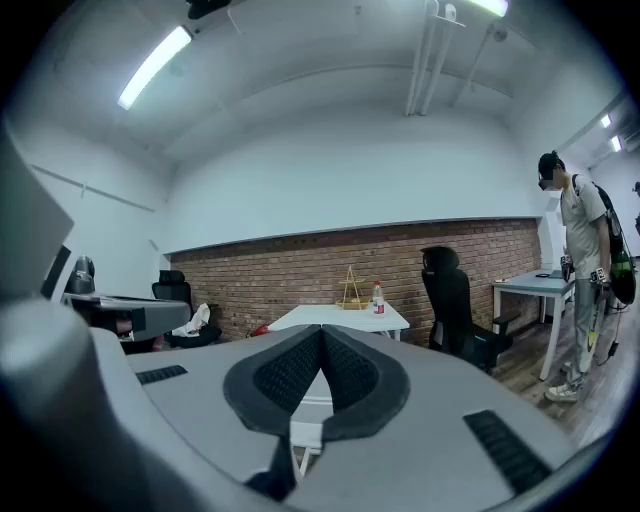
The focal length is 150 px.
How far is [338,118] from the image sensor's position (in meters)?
1.389

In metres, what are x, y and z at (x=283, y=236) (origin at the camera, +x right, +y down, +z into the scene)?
(-0.380, -0.162, 1.519)

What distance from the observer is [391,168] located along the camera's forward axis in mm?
1237

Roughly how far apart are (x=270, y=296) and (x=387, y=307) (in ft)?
3.618

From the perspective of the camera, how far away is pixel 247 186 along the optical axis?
1522 millimetres

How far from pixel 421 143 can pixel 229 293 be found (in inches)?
105.74

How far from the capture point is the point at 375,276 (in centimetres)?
130.2

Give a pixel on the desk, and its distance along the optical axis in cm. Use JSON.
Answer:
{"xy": [336, 319], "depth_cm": 90.8}

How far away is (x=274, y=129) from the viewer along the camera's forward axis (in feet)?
5.069

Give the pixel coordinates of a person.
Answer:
[585, 269]

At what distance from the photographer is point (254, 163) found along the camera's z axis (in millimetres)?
1540

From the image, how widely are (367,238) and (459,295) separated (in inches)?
34.03

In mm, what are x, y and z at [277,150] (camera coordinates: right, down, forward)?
(-488, -1154, 1493)

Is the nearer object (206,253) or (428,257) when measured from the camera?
(428,257)

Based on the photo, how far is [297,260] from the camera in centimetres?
146.4

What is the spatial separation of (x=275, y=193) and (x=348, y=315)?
4.246 ft

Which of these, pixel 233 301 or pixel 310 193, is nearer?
pixel 310 193

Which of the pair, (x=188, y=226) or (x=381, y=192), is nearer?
(x=381, y=192)

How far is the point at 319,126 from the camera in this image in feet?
4.663
